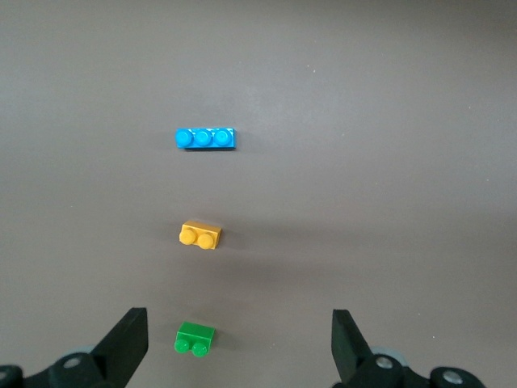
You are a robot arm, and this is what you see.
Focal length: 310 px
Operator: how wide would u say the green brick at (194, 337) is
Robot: about 6.4 centimetres
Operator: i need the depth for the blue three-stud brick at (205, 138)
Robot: about 50.6 centimetres
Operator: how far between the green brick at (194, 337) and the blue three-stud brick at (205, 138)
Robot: about 35.1 centimetres
